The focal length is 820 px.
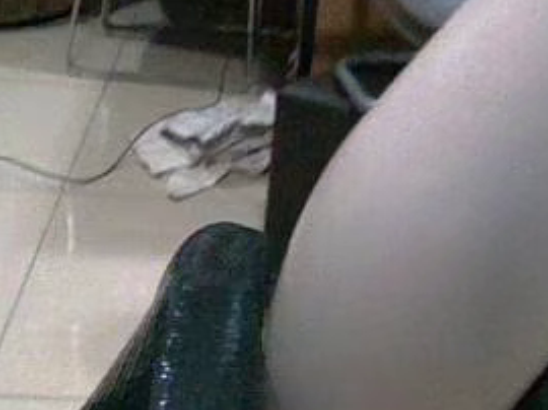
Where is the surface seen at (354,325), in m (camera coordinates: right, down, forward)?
(0.006, 0.009, 0.062)

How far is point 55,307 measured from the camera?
109.8cm

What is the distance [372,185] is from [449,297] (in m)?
0.010

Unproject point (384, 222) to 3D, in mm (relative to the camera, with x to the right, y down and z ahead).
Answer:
(8, 1, 61)

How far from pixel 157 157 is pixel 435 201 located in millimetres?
1418

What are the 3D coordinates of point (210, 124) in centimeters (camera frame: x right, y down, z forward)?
(-11.3, -14.1, 144.0)

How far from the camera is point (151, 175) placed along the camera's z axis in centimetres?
142.1

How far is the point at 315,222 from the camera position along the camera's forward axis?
0.067 metres

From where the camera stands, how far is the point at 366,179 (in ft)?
0.206

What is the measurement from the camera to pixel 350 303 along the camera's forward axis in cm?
6.2

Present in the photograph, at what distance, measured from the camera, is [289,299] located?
2.68 inches

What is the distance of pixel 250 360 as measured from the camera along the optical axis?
6.6cm

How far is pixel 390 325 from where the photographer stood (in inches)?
2.40

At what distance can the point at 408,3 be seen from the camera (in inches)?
39.44
